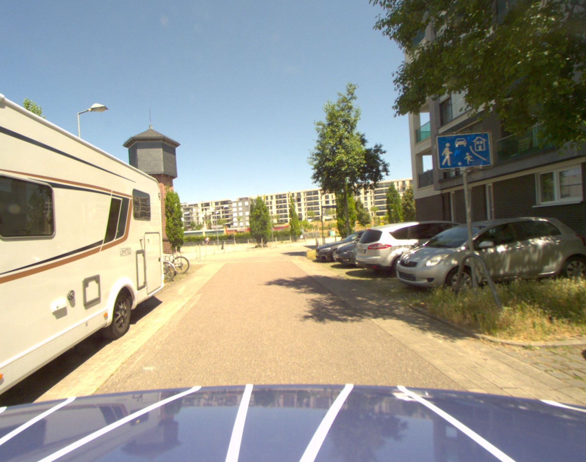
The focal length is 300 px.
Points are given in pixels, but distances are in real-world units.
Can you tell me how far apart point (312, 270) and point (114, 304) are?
9.47m

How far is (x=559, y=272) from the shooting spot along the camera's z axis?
23.0 ft

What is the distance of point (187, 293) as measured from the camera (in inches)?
320

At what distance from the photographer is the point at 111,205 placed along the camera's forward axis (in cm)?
406

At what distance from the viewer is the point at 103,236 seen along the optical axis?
3689mm

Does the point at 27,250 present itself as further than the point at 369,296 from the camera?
No

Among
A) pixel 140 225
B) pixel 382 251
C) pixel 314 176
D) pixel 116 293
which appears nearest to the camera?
pixel 116 293

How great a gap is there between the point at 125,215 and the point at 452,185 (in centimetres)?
1587

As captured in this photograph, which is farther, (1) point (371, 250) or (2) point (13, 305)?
(1) point (371, 250)

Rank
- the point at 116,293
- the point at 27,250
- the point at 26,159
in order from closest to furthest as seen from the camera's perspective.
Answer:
the point at 26,159 < the point at 27,250 < the point at 116,293

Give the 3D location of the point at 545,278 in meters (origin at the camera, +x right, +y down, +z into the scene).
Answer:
(5.08, 0.99, 6.94)

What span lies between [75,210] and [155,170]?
42069 millimetres

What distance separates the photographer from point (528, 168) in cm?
1217

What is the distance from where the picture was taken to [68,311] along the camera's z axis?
2.92m

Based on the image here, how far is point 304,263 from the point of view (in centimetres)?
1614

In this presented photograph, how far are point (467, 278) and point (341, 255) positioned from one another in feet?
19.4

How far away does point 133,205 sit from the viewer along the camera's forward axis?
4975 millimetres

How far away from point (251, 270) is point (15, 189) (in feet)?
36.2

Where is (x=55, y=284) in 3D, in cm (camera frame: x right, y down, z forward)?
(-250, 56, 274)

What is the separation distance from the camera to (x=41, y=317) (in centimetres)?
251

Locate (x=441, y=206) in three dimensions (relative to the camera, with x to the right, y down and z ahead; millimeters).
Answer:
(8118, -1362, 18297)

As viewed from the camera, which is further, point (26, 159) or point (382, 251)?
point (382, 251)

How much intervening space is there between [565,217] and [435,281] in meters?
8.16
